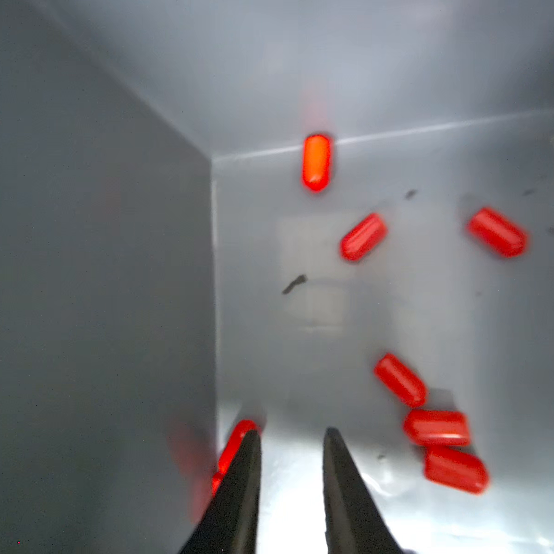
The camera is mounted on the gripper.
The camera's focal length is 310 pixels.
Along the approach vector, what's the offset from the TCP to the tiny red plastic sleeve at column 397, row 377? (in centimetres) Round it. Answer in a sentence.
The remaining forward travel before the fingers are even with the tiny red plastic sleeve at column 397, row 377 is 2 centimetres.
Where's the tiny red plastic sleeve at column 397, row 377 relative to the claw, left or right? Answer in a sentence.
Relative to my fingers, the tiny red plastic sleeve at column 397, row 377 is on my right.
